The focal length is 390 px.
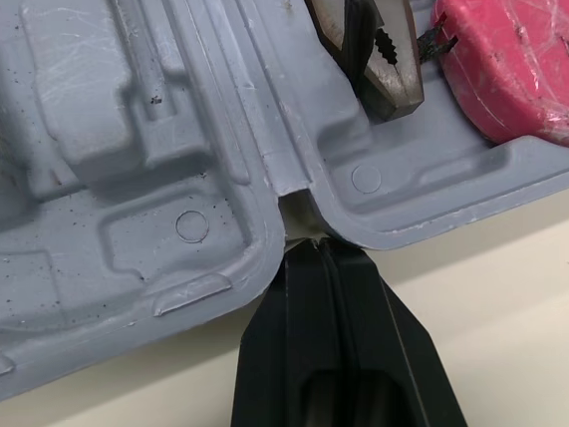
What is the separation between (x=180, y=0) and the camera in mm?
91

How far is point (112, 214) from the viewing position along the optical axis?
0.091 meters

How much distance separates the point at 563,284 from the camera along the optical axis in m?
0.104

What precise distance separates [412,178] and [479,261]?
0.028 meters

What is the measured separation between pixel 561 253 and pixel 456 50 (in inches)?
2.44

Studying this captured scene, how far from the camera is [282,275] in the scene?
84mm

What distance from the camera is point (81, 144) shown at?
8.7 centimetres

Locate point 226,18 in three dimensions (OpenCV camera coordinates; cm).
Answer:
(-1.4, -4.7, 9.4)

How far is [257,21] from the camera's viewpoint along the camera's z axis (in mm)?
97

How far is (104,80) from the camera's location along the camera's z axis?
90mm

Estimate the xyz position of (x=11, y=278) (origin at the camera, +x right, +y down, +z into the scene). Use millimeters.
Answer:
(-61, 14, 87)

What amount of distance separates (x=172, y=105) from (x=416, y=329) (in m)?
0.071

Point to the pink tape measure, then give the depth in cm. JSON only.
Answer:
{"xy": [528, 57], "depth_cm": 9.7}

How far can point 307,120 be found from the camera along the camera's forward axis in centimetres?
9.3

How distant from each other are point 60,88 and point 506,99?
4.17 inches
